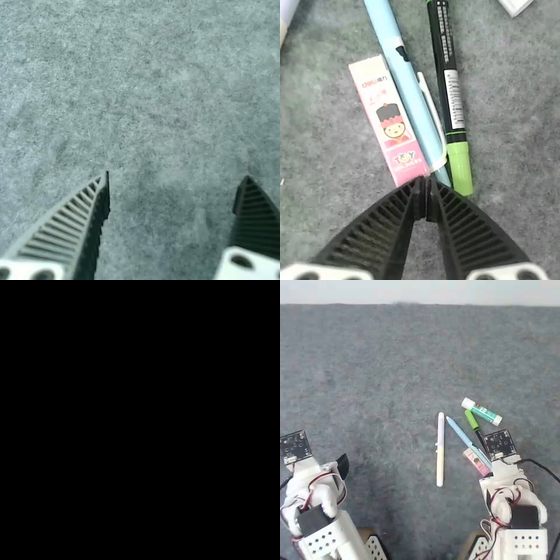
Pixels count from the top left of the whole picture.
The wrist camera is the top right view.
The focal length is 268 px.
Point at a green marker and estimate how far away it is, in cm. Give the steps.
Position in the image: (450, 104)
Edge pixels: (439, 99), (461, 96)
Apparent size = √((461 - 439)² + (99 - 96)²) = 22 px
True size ≈ 1.0 cm
Depth = focal length · true size / apparent size = 268 · 1.0 / 22 = 12.2 cm
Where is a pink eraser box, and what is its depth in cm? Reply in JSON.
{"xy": [388, 126], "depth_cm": 12.0}
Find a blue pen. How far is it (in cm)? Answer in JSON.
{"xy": [406, 83], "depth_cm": 12.8}
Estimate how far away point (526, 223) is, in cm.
13.9
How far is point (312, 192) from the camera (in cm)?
12.9
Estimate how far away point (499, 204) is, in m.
0.138
